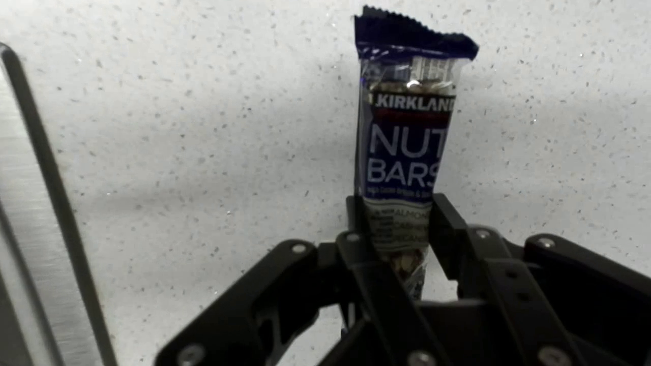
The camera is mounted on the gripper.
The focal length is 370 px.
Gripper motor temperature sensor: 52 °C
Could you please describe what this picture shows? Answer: A black robotic gripper is around a wrapped Kirkland nut bar above a pale speckled surface, with a metallic edge visible on the left.
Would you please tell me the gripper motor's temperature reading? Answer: The gripper motor temperature reads 52 °C.
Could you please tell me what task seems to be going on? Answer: The gripper seems to be picking up or placing a packaged snack bar.
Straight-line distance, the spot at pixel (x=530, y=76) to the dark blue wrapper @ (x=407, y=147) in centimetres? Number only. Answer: 12.6
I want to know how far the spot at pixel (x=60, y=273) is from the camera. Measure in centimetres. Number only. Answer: 21.3
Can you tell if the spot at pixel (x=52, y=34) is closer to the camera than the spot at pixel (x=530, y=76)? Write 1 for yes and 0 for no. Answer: 1
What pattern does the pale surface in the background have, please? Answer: It is covered in small grey and brownish speckles.
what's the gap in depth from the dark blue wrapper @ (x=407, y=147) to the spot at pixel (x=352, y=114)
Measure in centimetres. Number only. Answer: 6.8
